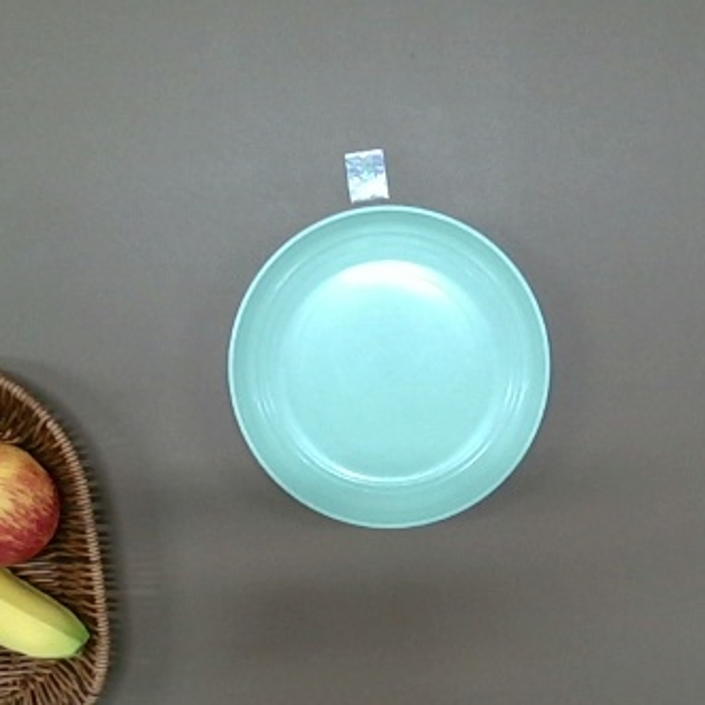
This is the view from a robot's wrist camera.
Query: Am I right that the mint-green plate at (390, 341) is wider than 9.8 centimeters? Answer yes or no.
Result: yes
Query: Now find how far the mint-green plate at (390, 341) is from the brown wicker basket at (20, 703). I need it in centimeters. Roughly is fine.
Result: 35
